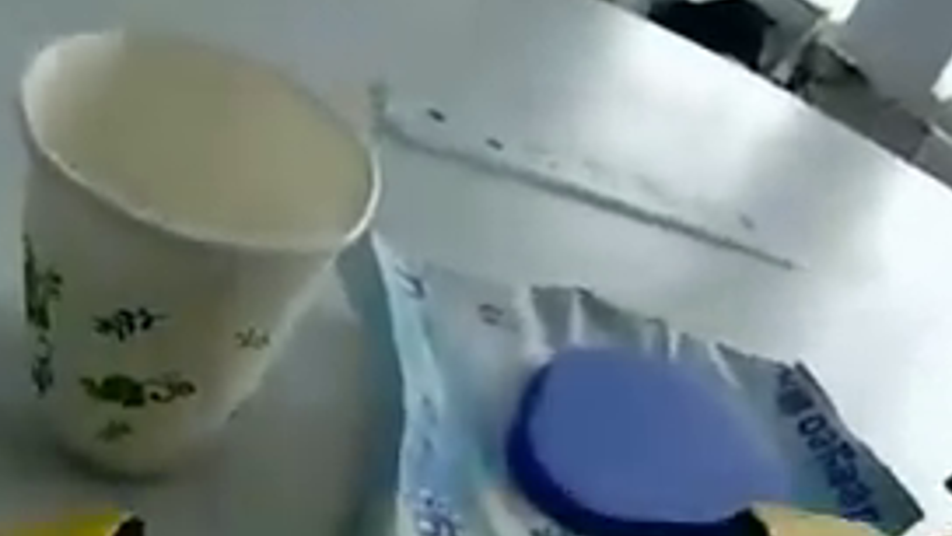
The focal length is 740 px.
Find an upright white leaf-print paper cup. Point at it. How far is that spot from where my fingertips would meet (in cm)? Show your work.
Where the fingertips would meet: pixel (401, 493), depth ≈ 12.4 cm
Upright white leaf-print paper cup: pixel (187, 239), depth ≈ 10.9 cm
Forward = object depth - fingertip depth = 10.9 - 12.4 = -1.5 cm
Right of the fingertips ≈ -3.2 cm
Down from the fingertips ≈ -4.6 cm
Distance = sqrt(forward^2 + right^2 + down^2) = sqrt((-1.5)^2 + (-3.2)^2 + (-4.6)^2) = 5.8 cm
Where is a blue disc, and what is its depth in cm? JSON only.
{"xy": [624, 460], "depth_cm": 20.6}
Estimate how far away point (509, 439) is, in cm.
20.2
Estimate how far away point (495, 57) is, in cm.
52.3
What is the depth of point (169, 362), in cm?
12.7
